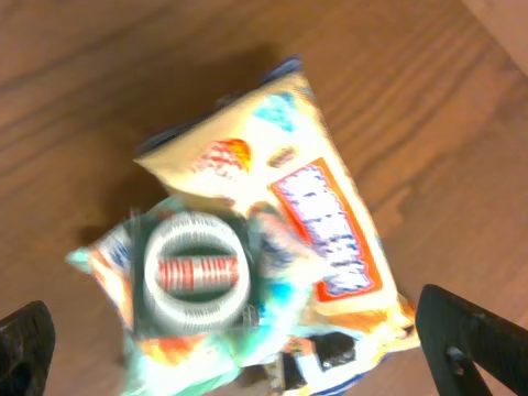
Question: How far must the fingertips go to be at the snack bag at (249, 157)?
Options: 132 millimetres | 35 millimetres | 68 millimetres | 18 millimetres
Answer: 132 millimetres

